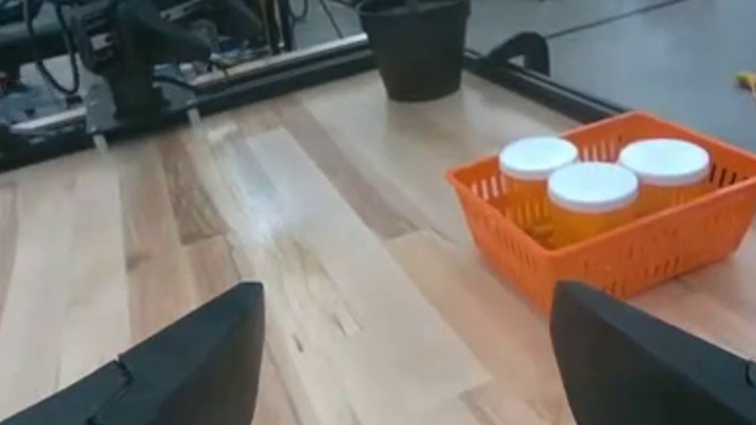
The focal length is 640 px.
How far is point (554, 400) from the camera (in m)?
0.297
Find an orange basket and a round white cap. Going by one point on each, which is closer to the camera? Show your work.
Orange basket: at (679, 240), depth ≈ 33.2 cm
Round white cap: at (534, 156), depth ≈ 36.7 cm
Compare the depths: 33.2 < 36.7
Closer: orange basket
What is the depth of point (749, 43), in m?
2.869
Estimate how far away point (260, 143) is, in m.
0.640
